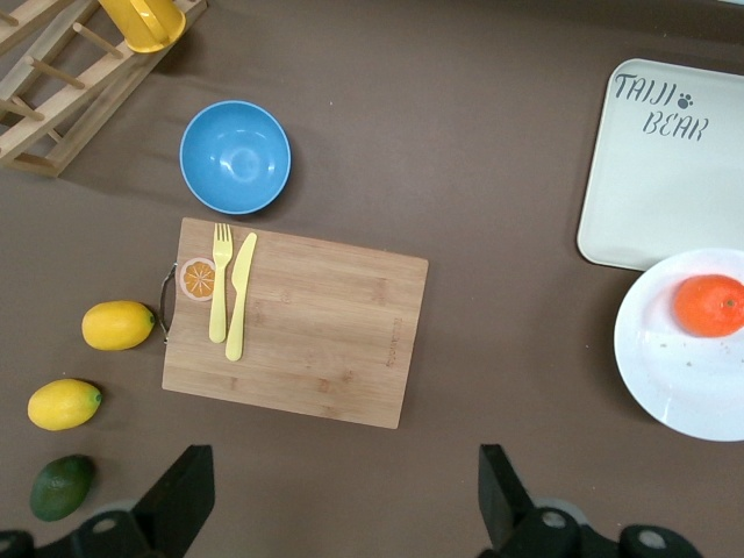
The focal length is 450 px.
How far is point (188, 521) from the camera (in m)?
0.131
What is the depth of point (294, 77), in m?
0.588
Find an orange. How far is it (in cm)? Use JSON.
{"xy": [709, 301], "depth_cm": 56.0}
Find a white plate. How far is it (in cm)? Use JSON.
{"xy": [686, 378], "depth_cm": 61.0}
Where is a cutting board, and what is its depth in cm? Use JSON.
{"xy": [331, 307], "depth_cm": 60.3}
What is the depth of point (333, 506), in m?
0.643
